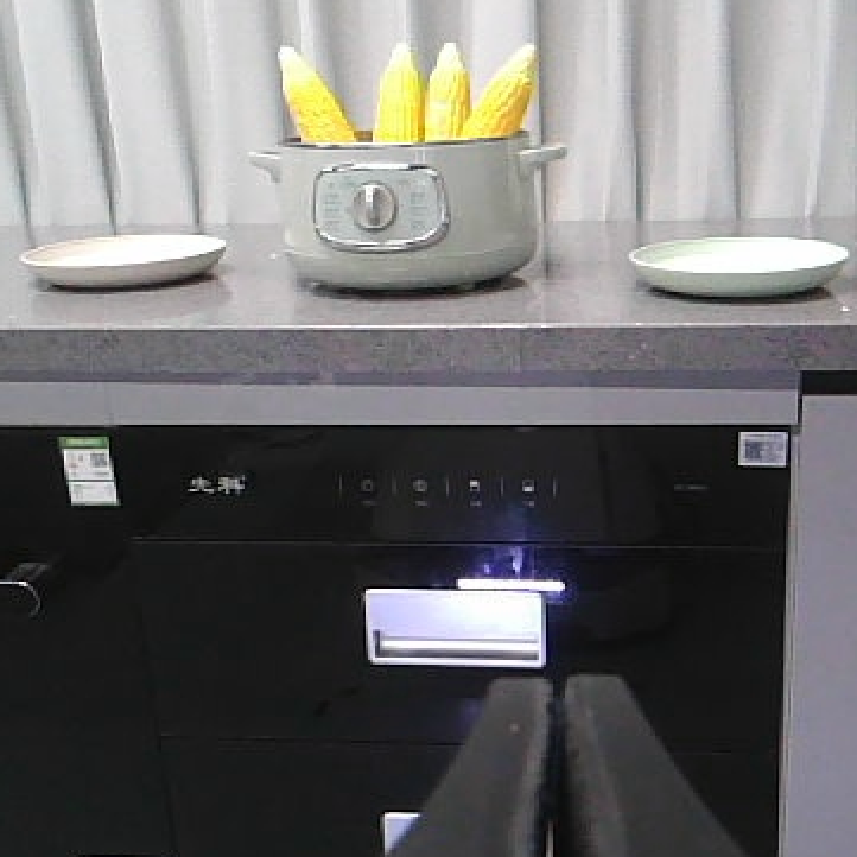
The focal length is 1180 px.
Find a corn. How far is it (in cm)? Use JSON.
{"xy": [319, 117], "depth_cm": 111.8}
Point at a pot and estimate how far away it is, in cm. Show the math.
Position in the image: (383, 217)
Edges: (283, 217), (534, 209)
Apparent size = sqrt((534 - 283)**2 + (217 - 209)**2) = 251 px
Physical size ~ 23.0 cm
Distance from the camera = focal length * physical size / apparent size = 1180 * 23.0 / 251 = 108.1 cm
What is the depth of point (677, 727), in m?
1.078
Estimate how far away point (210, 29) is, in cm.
149.6
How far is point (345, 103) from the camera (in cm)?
153.5
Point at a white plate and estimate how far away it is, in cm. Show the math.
Position in the image: (93, 264)
Edges: (22, 261), (214, 261)
Apparent size = 214 - 22 = 192 px
Physical size ~ 18.6 cm
Distance from the camera = focal length * physical size / apparent size = 1180 * 18.6 / 192 = 114.3 cm
